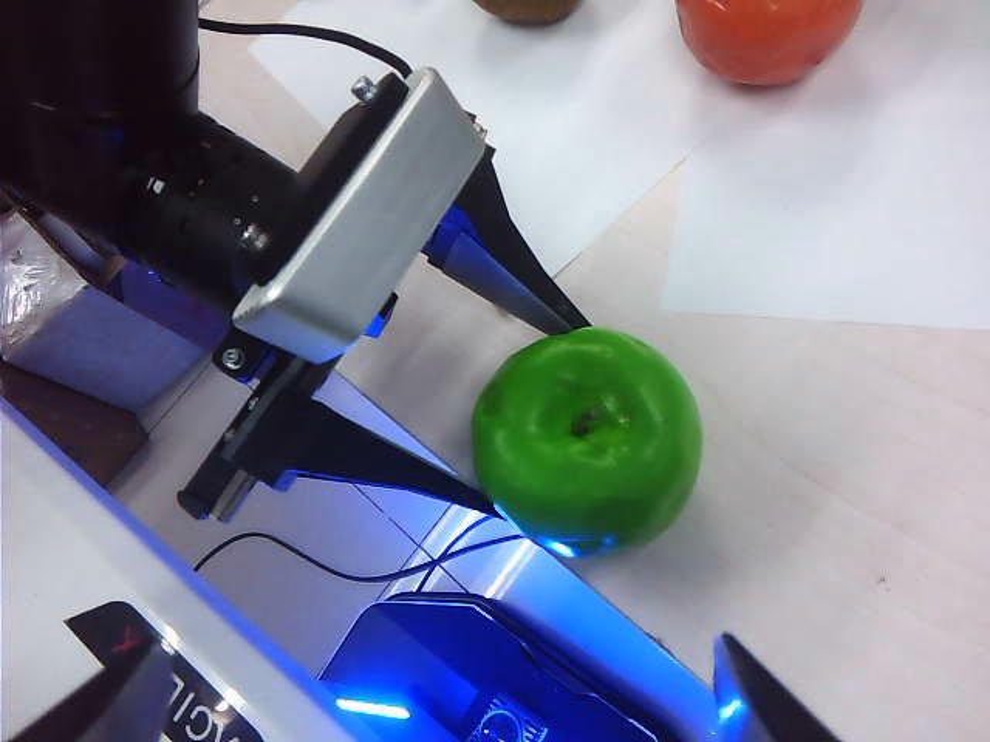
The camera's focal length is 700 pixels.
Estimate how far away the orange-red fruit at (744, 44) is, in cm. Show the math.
Actual span ≈ 6.3 cm
Edge pixels: (686, 44), (840, 44)
Span in the image = 840 - 686 = 154 px
Depth = focal length × actual span / span in the image = 700 × 6.3 / 154 = 28.6 cm
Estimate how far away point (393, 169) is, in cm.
15.0
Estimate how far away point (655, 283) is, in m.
0.309
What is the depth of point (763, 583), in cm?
25.1
